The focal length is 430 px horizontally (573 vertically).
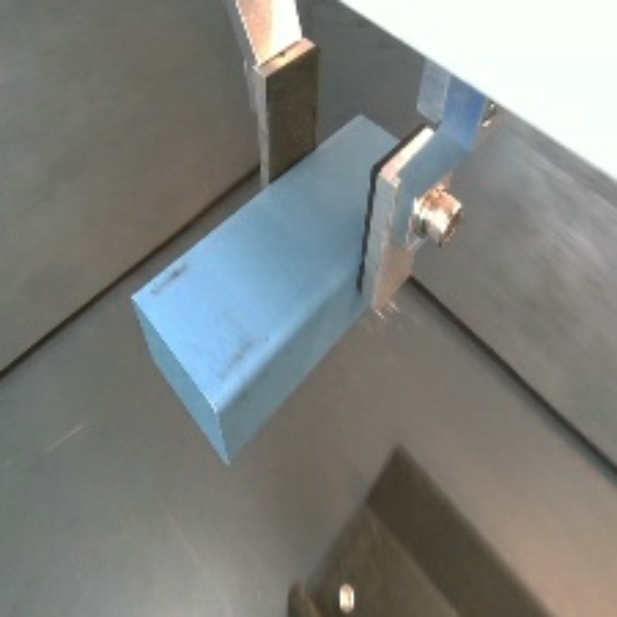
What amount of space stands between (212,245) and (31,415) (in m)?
0.272

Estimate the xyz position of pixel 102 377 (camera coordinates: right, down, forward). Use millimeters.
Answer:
(-165, 41, 340)

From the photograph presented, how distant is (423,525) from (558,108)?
253mm

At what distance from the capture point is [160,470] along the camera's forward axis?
1.015ft

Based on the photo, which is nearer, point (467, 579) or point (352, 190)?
point (352, 190)

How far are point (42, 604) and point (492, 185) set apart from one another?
40.1 cm

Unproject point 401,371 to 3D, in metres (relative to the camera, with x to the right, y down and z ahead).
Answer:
(0.077, 0.039, 0.357)

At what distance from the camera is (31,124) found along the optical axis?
0.332 metres

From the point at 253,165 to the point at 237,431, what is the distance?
35.2 cm

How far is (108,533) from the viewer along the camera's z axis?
0.946 feet

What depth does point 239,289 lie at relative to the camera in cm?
12.6

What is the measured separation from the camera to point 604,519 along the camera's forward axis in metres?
0.310

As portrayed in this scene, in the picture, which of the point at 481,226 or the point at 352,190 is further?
the point at 481,226

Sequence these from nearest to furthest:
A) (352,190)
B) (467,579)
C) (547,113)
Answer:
(547,113)
(352,190)
(467,579)

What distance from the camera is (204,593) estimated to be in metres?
0.275

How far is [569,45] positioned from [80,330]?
14.85 inches

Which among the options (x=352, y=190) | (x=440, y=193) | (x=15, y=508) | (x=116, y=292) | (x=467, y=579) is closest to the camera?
(x=440, y=193)

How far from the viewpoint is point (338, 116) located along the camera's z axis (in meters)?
0.425

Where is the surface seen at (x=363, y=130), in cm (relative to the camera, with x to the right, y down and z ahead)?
(2.1, -5.2, 16.7)

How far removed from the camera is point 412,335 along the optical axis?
0.373 meters

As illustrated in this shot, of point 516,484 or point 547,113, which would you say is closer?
point 547,113

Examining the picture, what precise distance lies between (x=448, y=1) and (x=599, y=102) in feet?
0.091

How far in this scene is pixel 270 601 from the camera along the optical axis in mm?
275
